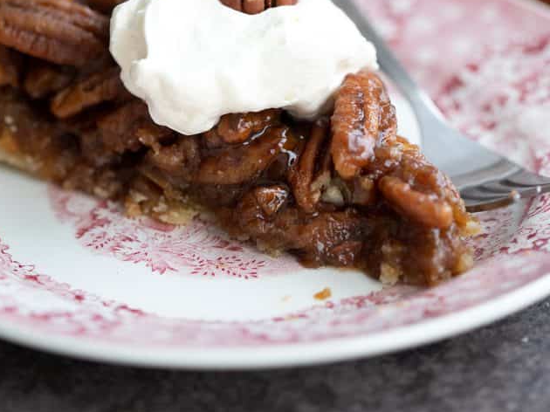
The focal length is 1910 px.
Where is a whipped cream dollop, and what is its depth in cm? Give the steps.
Location: (230, 44)
Edge pixels: (111, 28), (374, 62)
Span in pixels = √((374 - 111)² + (62 - 28)²) = 265 px
True span ≈ 5.4 cm
Depth = focal length × true span / span in pixels = 1910 × 5.4 / 265 = 38.9 cm
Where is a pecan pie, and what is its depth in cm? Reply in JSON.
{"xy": [157, 168], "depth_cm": 40.4}
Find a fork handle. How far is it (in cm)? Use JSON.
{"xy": [374, 37], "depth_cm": 43.9}
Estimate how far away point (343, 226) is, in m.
0.382
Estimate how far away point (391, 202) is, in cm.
37.5
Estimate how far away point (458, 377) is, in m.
0.357
